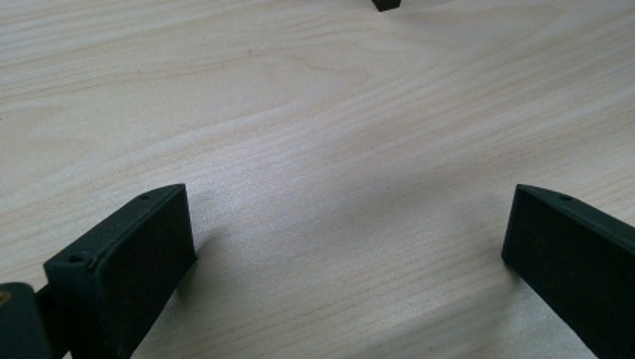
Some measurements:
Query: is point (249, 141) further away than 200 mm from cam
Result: no
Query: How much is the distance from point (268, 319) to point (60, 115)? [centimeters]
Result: 11.1
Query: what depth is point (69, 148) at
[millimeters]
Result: 117
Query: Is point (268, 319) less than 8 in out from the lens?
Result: yes
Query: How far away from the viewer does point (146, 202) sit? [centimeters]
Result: 7.1
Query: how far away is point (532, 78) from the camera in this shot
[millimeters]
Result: 128
